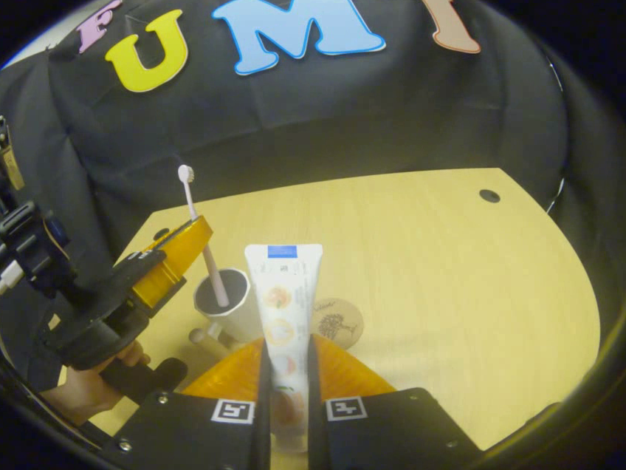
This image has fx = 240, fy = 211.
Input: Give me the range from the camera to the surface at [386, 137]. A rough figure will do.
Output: approximately 51cm
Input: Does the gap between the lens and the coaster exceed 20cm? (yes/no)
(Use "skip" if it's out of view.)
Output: yes
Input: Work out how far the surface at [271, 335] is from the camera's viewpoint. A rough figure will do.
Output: approximately 12cm
